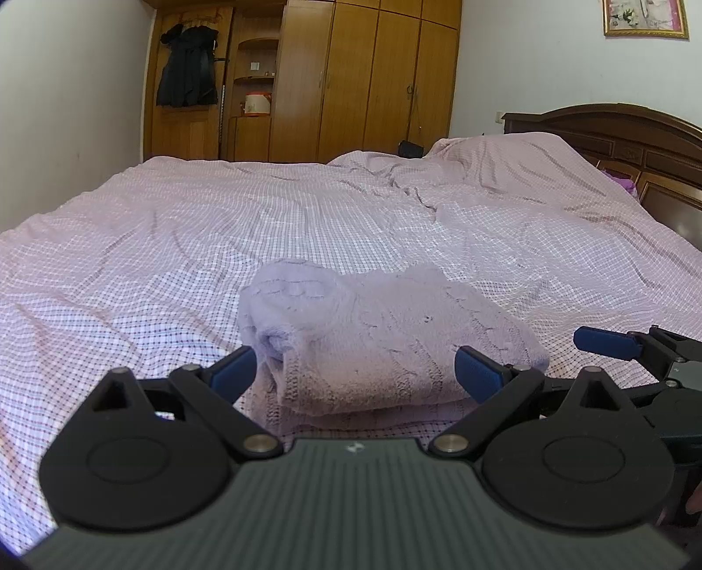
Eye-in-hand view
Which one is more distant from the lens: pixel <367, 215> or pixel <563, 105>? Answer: Pixel <563, 105>
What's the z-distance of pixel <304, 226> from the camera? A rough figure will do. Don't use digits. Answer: Two feet
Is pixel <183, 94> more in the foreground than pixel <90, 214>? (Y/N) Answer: N
